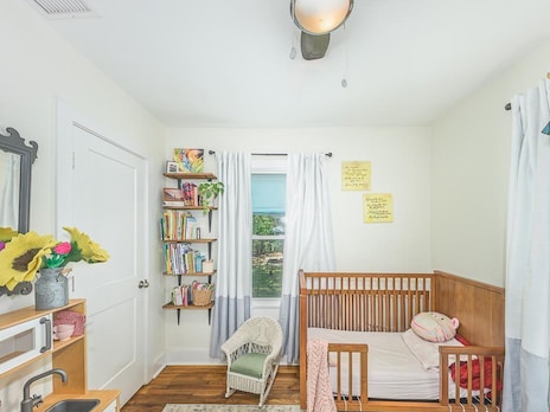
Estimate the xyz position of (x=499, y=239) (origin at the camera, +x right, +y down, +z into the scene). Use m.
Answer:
(1.53, 0.23, 1.88)

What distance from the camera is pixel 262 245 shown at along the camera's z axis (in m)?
3.03

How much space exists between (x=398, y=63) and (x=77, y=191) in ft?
7.05

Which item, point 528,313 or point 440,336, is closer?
point 528,313

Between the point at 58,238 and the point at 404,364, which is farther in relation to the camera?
the point at 404,364

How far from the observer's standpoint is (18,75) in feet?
4.65

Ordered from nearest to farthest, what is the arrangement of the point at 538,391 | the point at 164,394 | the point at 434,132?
the point at 538,391 → the point at 164,394 → the point at 434,132

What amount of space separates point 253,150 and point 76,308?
206 centimetres

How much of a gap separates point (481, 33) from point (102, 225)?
8.55ft

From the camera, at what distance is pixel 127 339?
2.29 m

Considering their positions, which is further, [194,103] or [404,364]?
[194,103]

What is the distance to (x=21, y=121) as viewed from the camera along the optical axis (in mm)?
1434

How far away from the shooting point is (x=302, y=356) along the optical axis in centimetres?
195

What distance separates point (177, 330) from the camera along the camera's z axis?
2.94 meters

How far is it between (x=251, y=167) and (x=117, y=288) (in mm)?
1616

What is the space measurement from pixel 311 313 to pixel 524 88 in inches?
92.7

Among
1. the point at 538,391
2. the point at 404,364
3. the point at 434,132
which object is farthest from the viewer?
the point at 434,132

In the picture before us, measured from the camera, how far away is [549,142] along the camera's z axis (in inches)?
55.9

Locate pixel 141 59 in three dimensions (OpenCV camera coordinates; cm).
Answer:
(-83, -91, 186)

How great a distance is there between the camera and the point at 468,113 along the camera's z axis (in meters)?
2.27

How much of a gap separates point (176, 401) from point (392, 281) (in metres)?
2.18

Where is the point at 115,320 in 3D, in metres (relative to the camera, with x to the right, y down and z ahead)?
(-1.20, 0.87, 2.16)

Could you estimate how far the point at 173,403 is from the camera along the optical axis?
2.23 meters
